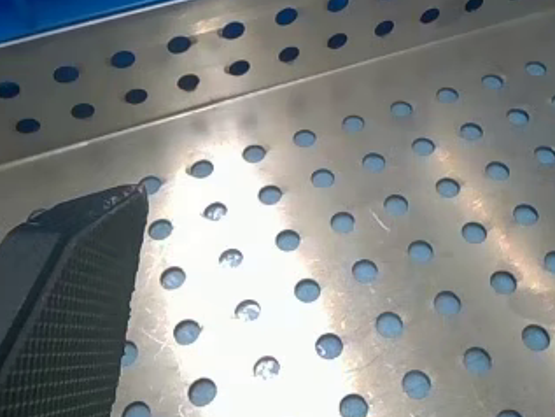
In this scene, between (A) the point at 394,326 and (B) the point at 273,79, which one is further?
(B) the point at 273,79

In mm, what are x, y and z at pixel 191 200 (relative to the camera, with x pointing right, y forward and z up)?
(-25, 205, 3)

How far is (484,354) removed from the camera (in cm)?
17.9

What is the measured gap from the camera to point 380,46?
228mm

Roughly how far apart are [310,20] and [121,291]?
0.136 m

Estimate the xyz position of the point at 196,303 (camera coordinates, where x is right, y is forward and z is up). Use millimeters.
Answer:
(-21, 188, -25)

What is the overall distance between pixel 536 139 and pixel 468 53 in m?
0.041

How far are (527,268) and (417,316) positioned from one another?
0.034 metres

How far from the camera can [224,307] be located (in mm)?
187

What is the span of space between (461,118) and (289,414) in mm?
106

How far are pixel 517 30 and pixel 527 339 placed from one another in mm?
113

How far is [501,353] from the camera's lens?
0.585 ft

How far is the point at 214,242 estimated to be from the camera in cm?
19.8

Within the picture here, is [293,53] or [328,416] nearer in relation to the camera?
[328,416]

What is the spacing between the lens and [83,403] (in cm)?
7.9

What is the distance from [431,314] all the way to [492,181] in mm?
48

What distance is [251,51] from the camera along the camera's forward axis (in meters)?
0.211

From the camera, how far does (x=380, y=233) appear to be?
19.7 centimetres

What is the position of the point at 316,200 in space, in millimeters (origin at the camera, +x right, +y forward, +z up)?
(11, 204, 3)

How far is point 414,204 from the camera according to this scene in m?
0.202
